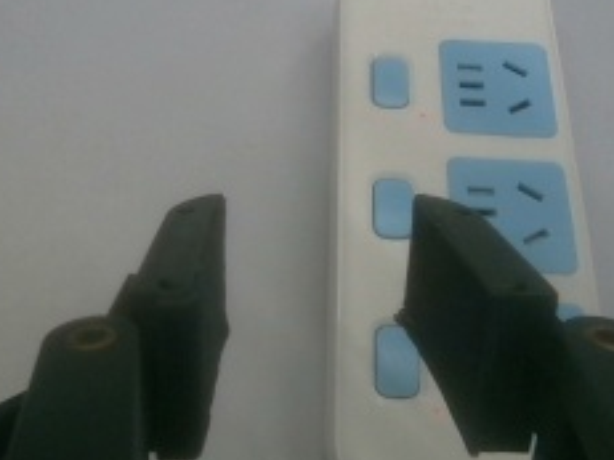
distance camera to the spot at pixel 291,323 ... 183 mm.
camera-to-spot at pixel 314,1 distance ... 225 mm.
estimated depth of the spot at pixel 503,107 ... 179 mm.
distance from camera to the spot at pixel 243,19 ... 220 mm.
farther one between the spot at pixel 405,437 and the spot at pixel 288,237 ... The spot at pixel 288,237.
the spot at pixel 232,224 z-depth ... 192 mm.
